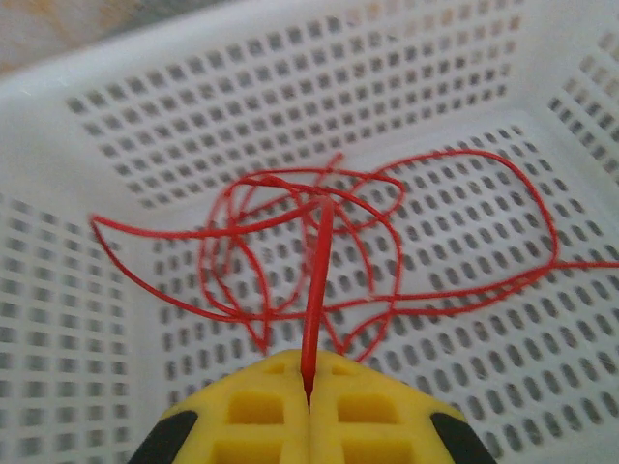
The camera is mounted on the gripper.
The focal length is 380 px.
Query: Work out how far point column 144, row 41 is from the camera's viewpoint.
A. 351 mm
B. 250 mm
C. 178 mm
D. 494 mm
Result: C. 178 mm
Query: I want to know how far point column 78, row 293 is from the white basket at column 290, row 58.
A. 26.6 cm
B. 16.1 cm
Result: B. 16.1 cm
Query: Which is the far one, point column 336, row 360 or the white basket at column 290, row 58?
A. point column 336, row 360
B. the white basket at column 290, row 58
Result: B. the white basket at column 290, row 58
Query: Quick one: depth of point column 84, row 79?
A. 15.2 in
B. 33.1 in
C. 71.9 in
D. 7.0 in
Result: D. 7.0 in
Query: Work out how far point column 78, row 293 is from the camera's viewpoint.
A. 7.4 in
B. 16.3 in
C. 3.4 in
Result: A. 7.4 in
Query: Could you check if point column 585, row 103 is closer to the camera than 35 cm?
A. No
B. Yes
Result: B. Yes
